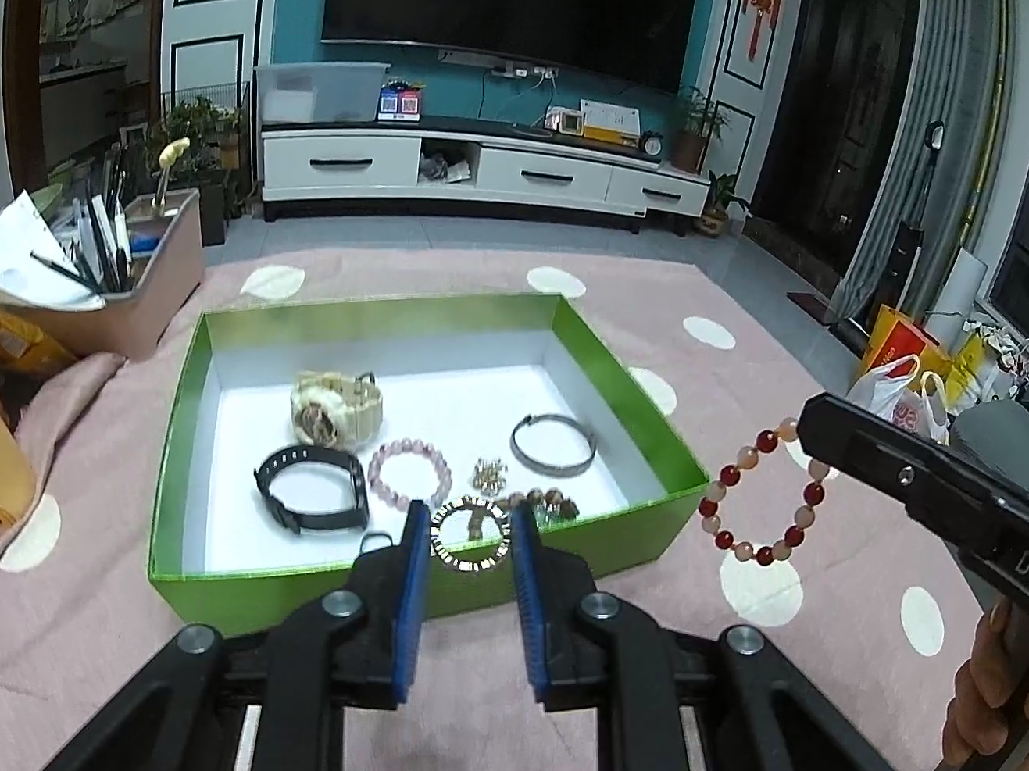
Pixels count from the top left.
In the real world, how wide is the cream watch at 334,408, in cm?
5.9
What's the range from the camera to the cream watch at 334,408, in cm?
28.7
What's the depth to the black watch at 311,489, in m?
0.285
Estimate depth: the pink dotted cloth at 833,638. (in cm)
22.6
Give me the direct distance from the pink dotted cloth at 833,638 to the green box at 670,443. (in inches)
7.7
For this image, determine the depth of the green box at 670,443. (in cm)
26.3
